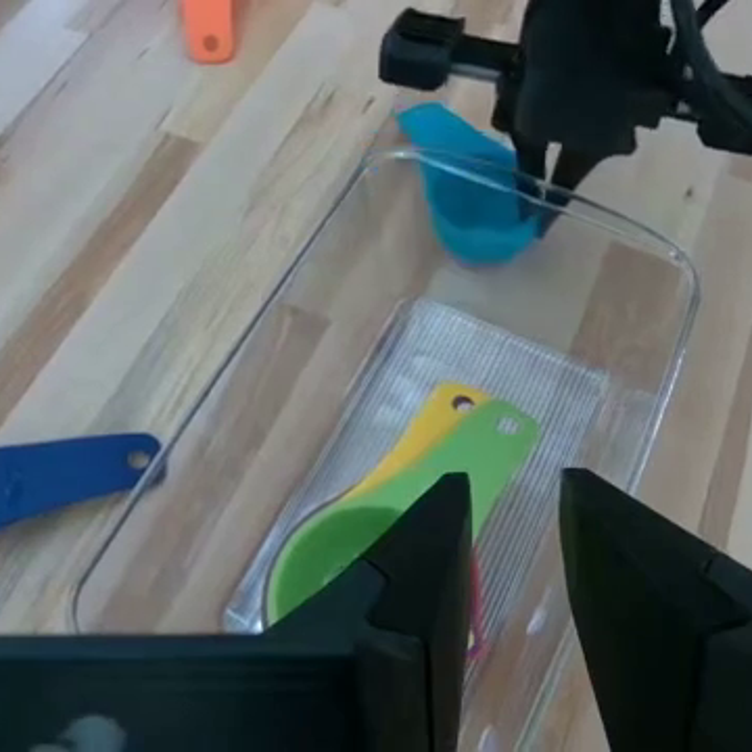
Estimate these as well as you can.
Query: Distance of the green measuring cup from the lens? Reply in plain English.
Result: The green measuring cup sits about 0.285 m away.
